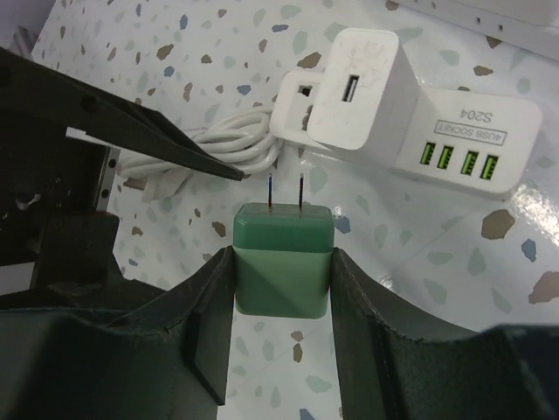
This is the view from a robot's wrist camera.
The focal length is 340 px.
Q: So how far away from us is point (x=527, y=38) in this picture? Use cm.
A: Depth: 17.9 cm.
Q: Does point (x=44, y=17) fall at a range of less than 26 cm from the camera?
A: no
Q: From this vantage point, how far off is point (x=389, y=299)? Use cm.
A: That's 9.0 cm.
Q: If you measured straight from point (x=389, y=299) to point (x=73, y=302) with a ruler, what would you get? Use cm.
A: It comes to 16.2 cm.
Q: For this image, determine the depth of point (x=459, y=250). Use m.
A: That's 0.205 m.
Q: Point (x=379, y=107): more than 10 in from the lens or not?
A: no
